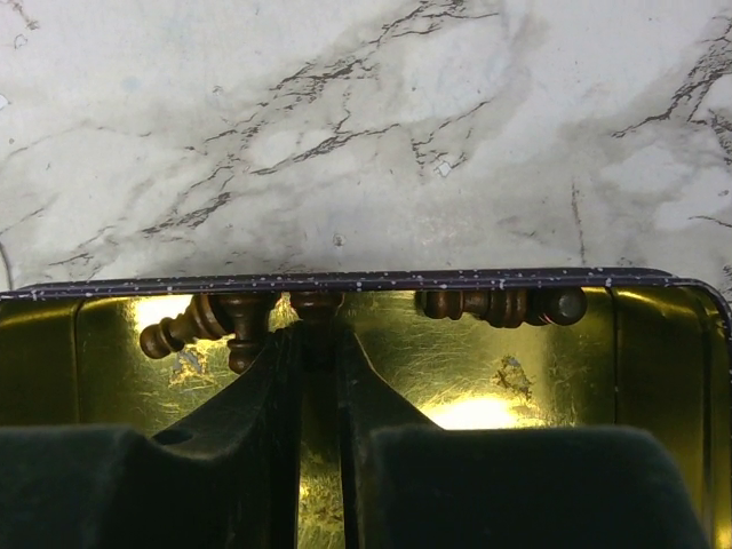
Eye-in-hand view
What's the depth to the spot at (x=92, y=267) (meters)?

Approximately 0.156m.

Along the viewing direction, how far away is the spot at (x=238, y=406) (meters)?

0.086m.

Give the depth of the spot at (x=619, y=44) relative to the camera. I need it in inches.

6.3in, roughly.

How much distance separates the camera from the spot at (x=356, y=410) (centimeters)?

It's 8.5cm away.

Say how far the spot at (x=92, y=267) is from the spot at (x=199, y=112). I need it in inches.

Straight line: 2.4in.

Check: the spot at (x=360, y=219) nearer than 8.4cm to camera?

no

